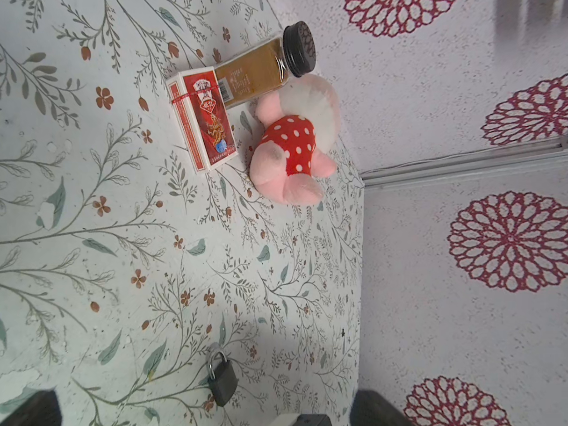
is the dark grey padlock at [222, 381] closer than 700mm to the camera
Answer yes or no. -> Yes.
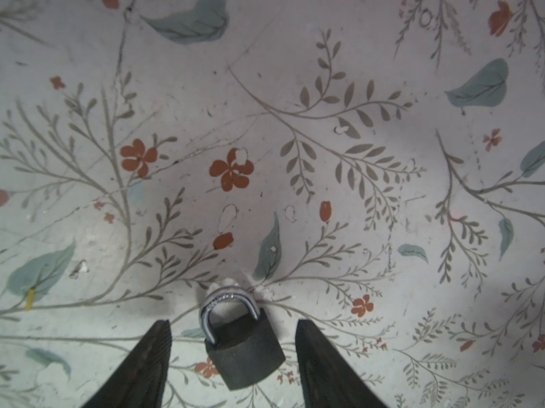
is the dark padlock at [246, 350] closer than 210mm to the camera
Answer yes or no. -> Yes.
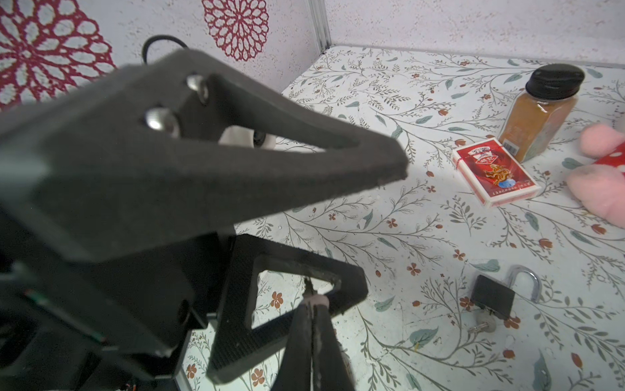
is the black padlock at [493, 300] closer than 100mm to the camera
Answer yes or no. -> No.
